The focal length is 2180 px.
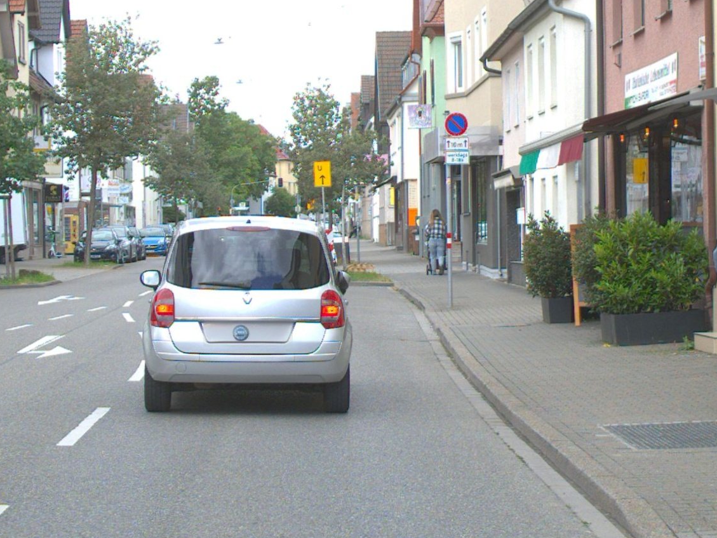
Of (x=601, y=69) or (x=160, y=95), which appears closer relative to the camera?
(x=601, y=69)

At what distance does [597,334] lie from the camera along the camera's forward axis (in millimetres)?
27340

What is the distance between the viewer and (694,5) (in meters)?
25.7

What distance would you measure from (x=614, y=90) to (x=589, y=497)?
80.2 ft

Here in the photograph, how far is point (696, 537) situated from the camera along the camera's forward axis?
34.4ft

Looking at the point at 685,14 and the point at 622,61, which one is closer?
the point at 685,14

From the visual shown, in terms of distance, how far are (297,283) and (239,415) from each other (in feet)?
4.68

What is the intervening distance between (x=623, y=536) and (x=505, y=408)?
24.7ft

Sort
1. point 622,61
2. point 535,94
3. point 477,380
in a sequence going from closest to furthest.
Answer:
point 477,380
point 622,61
point 535,94

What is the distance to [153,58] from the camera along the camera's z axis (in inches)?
3121

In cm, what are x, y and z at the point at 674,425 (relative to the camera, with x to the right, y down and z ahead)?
(225, 111, 1559)

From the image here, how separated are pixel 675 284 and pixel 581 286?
6124mm

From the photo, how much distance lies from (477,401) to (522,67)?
1189 inches

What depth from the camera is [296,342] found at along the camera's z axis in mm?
16534

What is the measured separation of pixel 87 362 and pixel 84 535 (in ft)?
42.9

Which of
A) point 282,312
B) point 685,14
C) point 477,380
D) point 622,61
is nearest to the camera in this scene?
point 282,312

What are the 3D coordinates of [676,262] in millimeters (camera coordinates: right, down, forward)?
(3485, -70, 23936)

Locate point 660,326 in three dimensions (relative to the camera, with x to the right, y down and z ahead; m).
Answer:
(3.31, 0.63, 23.93)

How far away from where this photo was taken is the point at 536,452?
585 inches

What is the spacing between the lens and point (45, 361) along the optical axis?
23646mm

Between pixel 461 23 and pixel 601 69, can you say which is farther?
pixel 461 23

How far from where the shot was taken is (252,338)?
16596 millimetres

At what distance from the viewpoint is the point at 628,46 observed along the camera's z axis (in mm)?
31469
